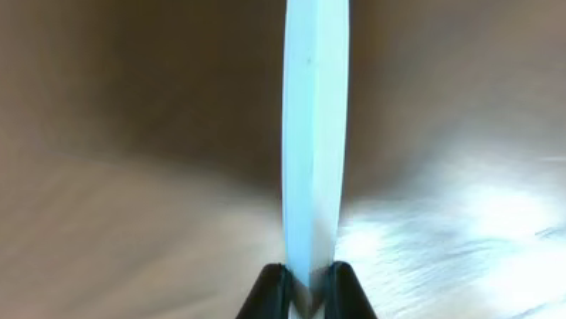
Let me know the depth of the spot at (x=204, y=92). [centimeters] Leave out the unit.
11.5
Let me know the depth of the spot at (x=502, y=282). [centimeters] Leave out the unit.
12.3
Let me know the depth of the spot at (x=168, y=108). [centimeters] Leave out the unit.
11.8
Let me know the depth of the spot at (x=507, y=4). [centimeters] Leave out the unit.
9.6
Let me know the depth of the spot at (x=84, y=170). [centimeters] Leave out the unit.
13.0
